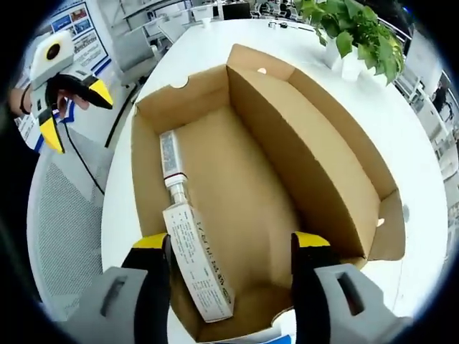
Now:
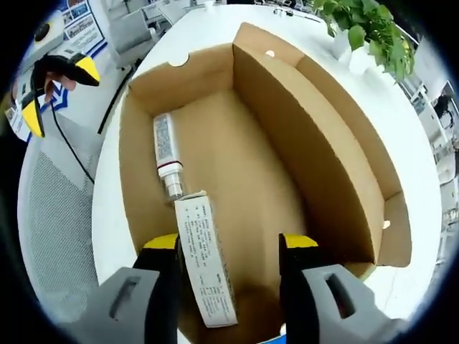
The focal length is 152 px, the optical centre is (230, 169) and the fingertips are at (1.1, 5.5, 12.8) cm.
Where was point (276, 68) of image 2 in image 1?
[266, 86]
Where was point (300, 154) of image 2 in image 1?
[290, 165]
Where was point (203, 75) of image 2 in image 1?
[201, 95]
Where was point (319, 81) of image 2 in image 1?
[310, 93]
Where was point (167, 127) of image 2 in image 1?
[172, 143]
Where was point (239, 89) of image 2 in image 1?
[235, 105]
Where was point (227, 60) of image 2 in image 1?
[223, 80]
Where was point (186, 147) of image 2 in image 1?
[189, 161]
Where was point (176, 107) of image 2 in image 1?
[179, 125]
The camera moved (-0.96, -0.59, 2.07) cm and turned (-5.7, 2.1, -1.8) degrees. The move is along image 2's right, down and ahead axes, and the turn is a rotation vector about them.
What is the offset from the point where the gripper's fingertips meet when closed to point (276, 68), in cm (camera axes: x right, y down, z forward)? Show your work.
In image 1: (266, 86)
Lens distortion: too large to triangulate
Estimated depth ~ 14.7 cm
Right of the camera ~ 5.6 cm
Down from the camera ~ -12.2 cm
Offset = (right, down, depth) - fingertips = (5.6, -12.2, 14.7) - (1.1, 5.5, 12.8) = (4.5, -17.7, 1.9) cm
Is that point where the fingertips would close? no
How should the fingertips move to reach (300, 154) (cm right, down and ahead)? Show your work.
In image 1: (290, 165)
Lens distortion: too large to triangulate
Estimated depth ~ 13.7 cm
Right of the camera ~ 6.9 cm
Down from the camera ~ -1.5 cm
Offset = (right, down, depth) - fingertips = (6.9, -1.5, 13.7) - (1.1, 5.5, 12.8) = (5.8, -7.0, 0.9) cm
Is that point where the fingertips would close? no
